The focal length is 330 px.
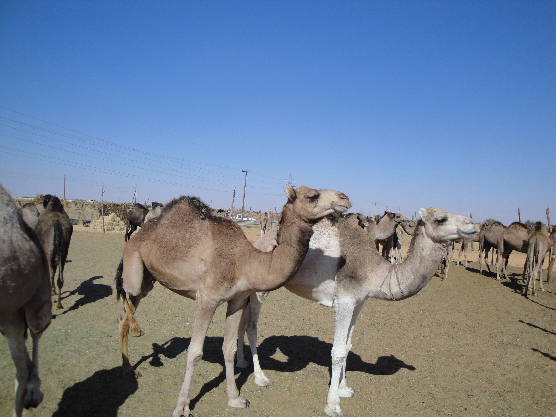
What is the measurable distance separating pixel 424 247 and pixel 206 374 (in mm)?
3721

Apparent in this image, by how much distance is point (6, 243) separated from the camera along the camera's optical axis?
2.35m

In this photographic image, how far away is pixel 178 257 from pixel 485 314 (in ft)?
31.1

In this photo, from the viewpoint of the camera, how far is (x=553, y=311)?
1006 cm

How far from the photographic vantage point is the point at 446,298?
36.8 ft

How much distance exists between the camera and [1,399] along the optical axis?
12.4ft

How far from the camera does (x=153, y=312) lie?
309 inches

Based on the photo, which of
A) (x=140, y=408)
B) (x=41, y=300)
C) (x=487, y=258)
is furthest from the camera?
(x=487, y=258)

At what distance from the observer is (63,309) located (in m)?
7.63

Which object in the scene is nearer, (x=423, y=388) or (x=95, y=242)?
(x=423, y=388)

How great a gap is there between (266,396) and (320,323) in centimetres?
378

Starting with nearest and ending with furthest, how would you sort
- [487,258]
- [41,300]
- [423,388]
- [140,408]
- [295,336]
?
[41,300]
[140,408]
[423,388]
[295,336]
[487,258]

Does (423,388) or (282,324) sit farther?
(282,324)

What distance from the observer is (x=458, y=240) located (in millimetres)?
4234

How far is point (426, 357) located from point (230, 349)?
4.15 metres

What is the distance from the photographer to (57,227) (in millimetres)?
8148

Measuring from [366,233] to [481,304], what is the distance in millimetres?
8347

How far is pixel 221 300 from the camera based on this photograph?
3875mm

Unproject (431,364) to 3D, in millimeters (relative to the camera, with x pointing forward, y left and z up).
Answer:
(5930, -2798, -2851)

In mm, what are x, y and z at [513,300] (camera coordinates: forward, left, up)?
(11266, -8159, -3197)

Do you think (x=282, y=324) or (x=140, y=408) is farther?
(x=282, y=324)

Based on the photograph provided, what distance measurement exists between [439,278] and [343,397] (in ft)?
38.4

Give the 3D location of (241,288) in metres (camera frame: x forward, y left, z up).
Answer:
(3.84, 0.43, -0.95)
